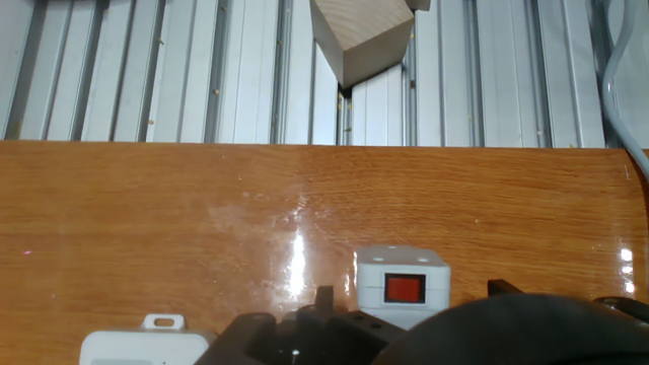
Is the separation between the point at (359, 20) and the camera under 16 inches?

yes

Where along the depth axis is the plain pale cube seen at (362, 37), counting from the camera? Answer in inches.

The depth is 10.9 inches.

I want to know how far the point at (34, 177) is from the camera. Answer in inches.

I'd estimate 12.1 inches.

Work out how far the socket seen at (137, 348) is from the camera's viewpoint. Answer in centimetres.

Maybe 24.6 centimetres.

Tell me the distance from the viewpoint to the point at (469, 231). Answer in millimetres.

It's about 293 millimetres away.

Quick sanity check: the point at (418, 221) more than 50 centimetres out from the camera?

no

